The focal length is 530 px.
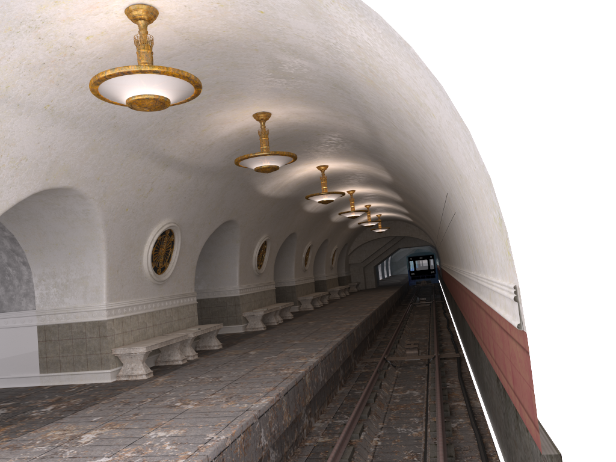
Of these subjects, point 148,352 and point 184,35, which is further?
point 148,352

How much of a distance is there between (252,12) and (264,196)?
889cm

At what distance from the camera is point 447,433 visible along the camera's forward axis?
7.37 meters

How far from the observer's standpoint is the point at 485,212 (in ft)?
12.4

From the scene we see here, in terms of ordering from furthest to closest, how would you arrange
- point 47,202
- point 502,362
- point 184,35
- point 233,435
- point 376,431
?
point 376,431 > point 47,202 > point 184,35 > point 233,435 > point 502,362

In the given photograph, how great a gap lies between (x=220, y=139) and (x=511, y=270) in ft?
22.3

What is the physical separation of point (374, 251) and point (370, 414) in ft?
79.9

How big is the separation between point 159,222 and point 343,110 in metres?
4.15

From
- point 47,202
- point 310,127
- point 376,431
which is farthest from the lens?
point 310,127

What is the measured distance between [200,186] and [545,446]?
8322mm

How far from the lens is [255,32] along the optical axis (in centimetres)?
540

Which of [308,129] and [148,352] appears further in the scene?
[308,129]

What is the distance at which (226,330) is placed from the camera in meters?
14.3

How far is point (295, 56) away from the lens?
5836mm

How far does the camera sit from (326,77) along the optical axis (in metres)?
6.20

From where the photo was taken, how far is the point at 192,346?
11.3 metres

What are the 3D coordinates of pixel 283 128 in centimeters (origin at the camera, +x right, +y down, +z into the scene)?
(-45, -183, 953)

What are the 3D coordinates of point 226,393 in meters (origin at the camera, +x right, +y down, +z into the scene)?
(-1.03, 2.05, 6.72)

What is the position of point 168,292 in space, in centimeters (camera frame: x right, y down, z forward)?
(-275, 122, 1053)

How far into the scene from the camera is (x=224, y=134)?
904cm

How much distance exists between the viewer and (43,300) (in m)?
8.76

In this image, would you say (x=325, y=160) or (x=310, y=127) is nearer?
(x=310, y=127)

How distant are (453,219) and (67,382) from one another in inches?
257
